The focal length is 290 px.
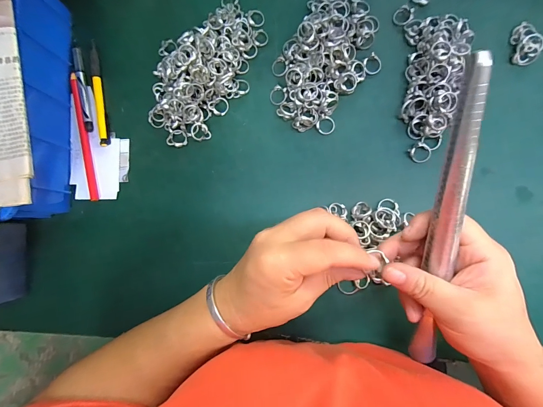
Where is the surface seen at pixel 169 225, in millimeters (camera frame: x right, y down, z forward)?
(-122, 27, 341)

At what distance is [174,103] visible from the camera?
33.1 cm

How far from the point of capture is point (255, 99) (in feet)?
1.13

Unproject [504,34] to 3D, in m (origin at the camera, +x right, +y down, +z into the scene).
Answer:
(0.270, -0.196, 0.330)

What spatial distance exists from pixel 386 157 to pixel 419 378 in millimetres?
217

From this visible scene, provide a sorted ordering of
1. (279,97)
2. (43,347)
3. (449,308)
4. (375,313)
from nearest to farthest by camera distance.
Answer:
(449,308) < (375,313) < (279,97) < (43,347)

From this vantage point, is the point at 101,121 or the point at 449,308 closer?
the point at 449,308

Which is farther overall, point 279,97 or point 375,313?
point 279,97

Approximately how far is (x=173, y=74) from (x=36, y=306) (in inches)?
12.88

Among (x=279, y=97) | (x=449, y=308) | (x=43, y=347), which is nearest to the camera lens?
(x=449, y=308)

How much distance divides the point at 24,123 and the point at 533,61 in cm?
52.7

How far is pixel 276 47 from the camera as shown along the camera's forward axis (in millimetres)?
348

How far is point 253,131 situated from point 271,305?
0.21 metres

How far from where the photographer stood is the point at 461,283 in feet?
0.65

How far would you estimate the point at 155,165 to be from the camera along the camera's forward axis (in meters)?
0.35

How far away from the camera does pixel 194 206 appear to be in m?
0.34

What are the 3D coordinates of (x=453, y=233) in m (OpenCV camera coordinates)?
(0.122, 0.020, 0.192)

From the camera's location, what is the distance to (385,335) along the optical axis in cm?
29.9

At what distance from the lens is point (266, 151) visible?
1.109 feet

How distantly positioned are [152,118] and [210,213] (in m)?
0.14

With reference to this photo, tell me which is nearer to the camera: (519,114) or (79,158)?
(519,114)

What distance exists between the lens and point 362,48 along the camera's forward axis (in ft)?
1.11

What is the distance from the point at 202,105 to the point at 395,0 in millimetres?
263
